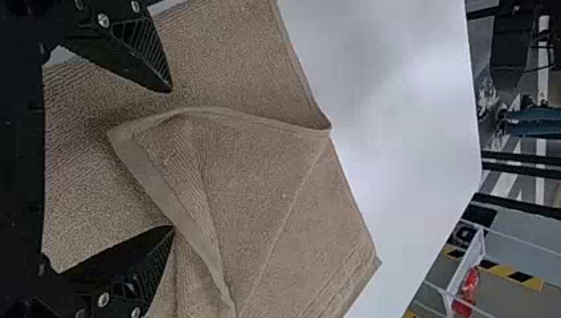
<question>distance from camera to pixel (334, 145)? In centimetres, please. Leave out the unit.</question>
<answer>34.9</answer>
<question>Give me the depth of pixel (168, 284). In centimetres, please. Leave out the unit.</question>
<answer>23.8</answer>
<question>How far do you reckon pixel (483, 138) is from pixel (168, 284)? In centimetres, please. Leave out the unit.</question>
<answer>332.3</answer>
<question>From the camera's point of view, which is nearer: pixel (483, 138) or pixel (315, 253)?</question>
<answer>pixel (315, 253)</answer>
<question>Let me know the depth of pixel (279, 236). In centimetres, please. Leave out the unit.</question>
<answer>31.3</answer>
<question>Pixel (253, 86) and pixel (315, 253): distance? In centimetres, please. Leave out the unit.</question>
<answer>21.6</answer>
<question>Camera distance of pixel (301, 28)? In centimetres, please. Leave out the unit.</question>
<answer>29.1</answer>
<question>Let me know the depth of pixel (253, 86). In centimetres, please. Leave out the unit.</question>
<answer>26.2</answer>
